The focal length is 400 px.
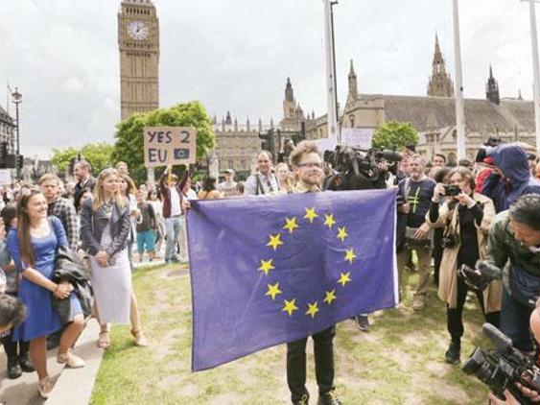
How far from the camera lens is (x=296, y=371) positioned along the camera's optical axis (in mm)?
3202

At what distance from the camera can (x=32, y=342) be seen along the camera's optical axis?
405cm

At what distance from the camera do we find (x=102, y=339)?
5047 mm

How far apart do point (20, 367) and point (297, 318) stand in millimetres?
3517

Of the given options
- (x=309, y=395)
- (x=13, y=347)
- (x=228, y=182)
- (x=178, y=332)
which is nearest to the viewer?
(x=309, y=395)

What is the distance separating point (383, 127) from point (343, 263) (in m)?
66.7

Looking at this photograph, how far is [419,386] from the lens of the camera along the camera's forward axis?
377cm

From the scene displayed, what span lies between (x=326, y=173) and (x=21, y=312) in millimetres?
5636

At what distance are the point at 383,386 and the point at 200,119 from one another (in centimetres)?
5840

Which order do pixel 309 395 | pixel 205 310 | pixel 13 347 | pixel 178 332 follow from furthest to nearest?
pixel 178 332, pixel 13 347, pixel 309 395, pixel 205 310

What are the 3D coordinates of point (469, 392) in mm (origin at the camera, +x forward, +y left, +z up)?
(3652, -1860, -1765)

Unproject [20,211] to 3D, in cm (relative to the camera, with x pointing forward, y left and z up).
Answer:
(413, 253, -9)

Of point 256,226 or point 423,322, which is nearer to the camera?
point 256,226

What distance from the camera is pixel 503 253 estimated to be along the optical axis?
3.03 metres

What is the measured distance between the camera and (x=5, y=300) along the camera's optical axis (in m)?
2.83

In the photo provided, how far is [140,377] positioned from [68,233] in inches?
85.0

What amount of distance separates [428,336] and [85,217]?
176 inches

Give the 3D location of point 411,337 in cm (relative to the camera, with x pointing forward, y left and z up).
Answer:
(487, -176, -167)

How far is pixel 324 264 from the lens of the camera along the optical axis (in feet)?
11.0

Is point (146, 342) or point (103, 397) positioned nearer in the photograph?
point (103, 397)

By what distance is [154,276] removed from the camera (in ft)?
28.5

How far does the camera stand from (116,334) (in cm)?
545

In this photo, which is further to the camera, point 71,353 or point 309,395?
point 71,353
